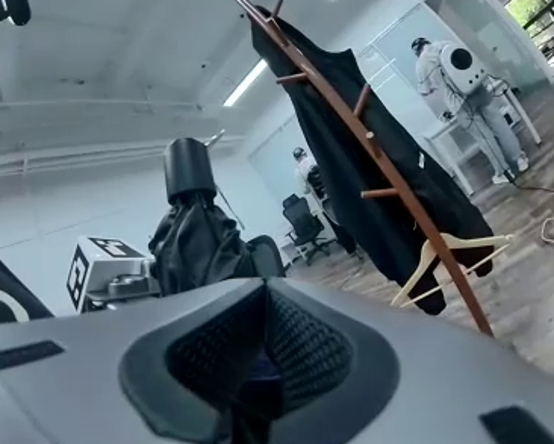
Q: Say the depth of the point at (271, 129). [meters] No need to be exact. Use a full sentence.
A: From the lens, the point at (271, 129) is about 4.3 m away.
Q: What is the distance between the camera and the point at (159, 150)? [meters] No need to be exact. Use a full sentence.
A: The range from the camera to the point at (159, 150) is 3.3 m.
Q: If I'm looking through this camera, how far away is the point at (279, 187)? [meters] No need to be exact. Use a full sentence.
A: Measured from the camera, the point at (279, 187) is 4.6 m away.
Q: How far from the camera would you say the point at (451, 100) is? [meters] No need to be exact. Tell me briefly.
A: The point at (451, 100) sits 1.5 m from the camera.
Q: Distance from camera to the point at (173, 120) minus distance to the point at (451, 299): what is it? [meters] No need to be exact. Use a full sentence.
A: Seen from the camera, the point at (173, 120) lies further off than the point at (451, 299) by about 2.2 m.
